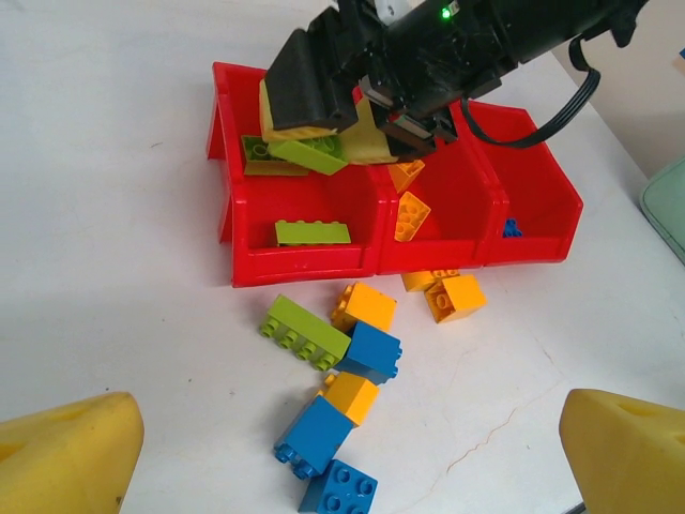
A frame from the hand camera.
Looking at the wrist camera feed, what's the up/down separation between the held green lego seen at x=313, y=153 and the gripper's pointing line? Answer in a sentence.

In the tool frame, the up-or-down offset from the tool line to the held green lego seen at x=313, y=153 is 0.009 m up.

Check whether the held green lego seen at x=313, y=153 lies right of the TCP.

no

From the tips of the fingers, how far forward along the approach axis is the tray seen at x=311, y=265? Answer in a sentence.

Measured along the approach axis, the fingertips are short of the tray seen at x=311, y=265 by 0.220 m.

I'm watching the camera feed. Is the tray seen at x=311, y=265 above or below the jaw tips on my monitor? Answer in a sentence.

In the image, the tray seen at x=311, y=265 is above the jaw tips.

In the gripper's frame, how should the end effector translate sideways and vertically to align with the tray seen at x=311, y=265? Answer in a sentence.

To center the tray seen at x=311, y=265 on the tool axis, the gripper moves 0.027 m to the left and 0.074 m down.

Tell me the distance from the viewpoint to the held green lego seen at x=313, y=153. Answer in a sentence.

The held green lego seen at x=313, y=153 has a depth from the camera of 0.294 m.

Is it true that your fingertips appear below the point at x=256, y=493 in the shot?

No.

